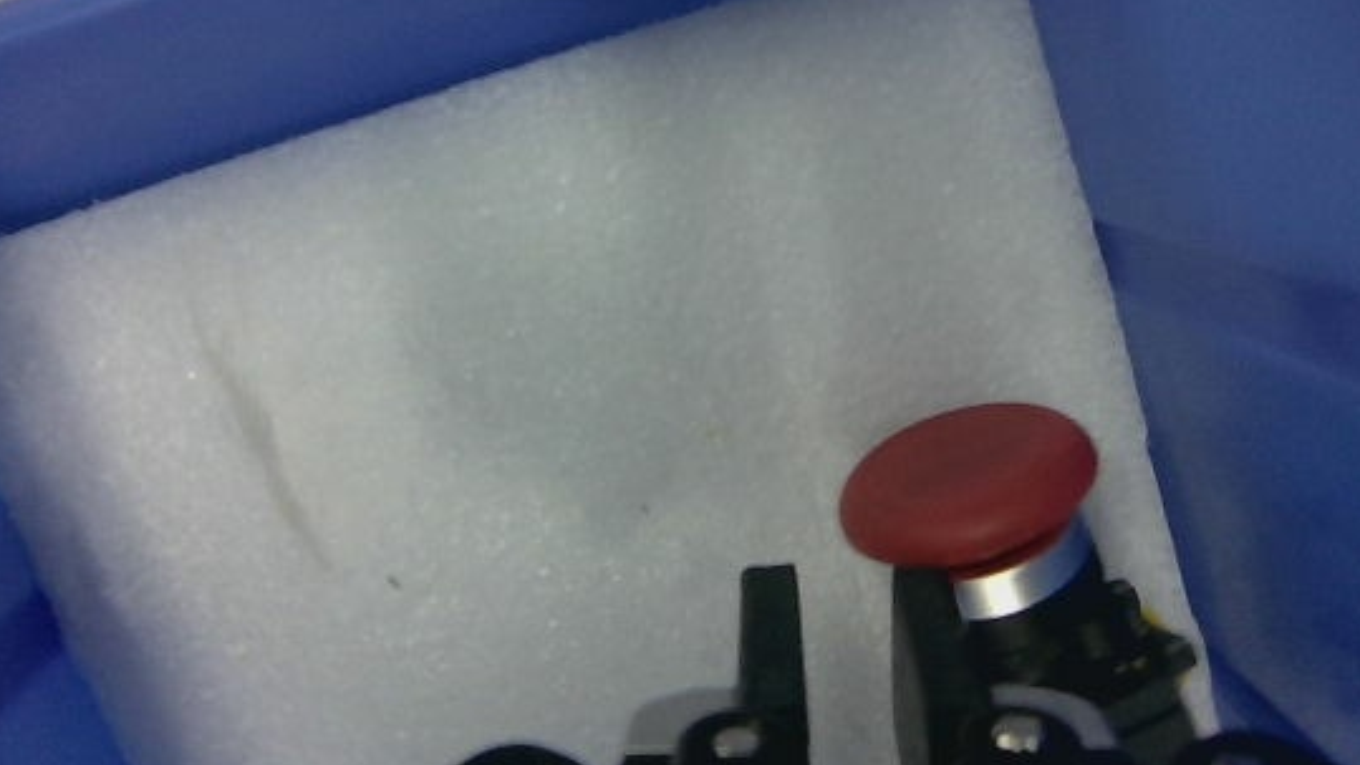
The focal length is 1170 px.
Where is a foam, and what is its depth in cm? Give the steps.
Position in the image: (397, 427)
Opposite edges: (71, 644), (1114, 319)
Size in pixels = √((1114 − 71)² + (644 − 319)²) = 1092 px
True size ≈ 17.3 cm
Depth = focal length × true size / size in pixels = 1170 × 17.3 / 1092 = 18.5 cm
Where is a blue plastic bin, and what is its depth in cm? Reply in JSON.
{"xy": [1298, 36], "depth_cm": 12.0}
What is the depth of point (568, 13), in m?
0.17
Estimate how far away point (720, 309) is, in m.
0.19
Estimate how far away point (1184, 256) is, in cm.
16.3
